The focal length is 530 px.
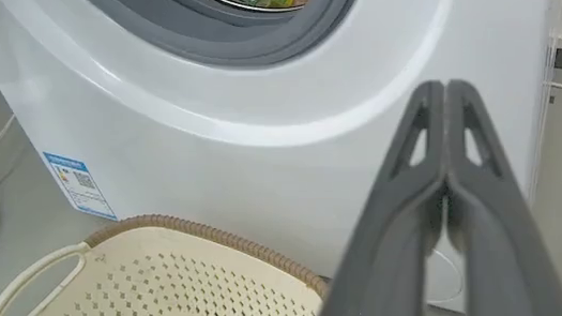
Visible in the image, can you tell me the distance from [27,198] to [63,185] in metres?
0.161

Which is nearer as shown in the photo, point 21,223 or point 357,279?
point 357,279

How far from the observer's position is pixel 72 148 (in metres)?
0.730

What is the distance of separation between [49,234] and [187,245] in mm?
329

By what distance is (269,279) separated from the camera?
579 millimetres

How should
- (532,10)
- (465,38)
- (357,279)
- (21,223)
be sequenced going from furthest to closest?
(21,223), (465,38), (532,10), (357,279)

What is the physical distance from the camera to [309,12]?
423 mm

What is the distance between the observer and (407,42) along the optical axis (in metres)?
0.393

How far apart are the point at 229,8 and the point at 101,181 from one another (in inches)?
11.98

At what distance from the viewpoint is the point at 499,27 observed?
0.326m

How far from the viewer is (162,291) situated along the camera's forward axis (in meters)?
0.694

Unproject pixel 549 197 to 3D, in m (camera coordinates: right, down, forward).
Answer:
(0.375, 0.064, 0.702)

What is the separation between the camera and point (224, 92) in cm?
54.8

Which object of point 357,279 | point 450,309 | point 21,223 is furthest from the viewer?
point 21,223

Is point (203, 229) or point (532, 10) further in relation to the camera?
point (203, 229)

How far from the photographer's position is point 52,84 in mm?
649

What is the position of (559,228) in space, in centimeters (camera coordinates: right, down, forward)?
(36.8, 10.3, 66.5)

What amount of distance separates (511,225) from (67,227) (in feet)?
2.865

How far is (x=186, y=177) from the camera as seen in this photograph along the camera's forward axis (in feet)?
2.131

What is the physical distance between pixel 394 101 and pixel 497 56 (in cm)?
9.9

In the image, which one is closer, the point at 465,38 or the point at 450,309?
the point at 465,38

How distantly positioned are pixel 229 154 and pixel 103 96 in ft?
0.491

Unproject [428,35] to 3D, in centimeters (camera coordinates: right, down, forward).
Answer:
(10.6, -8.9, 37.2)
